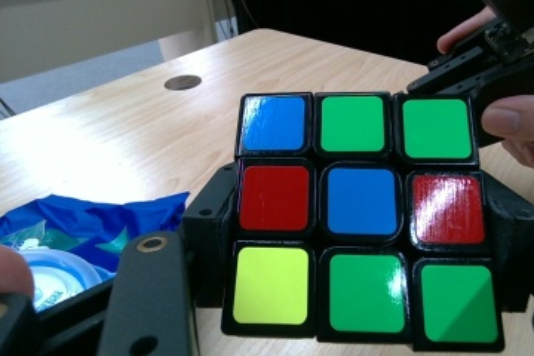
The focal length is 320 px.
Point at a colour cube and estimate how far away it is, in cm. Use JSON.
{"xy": [361, 261], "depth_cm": 7.4}
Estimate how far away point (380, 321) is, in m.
0.07
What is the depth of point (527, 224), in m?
0.07
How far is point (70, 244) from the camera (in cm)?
19.3
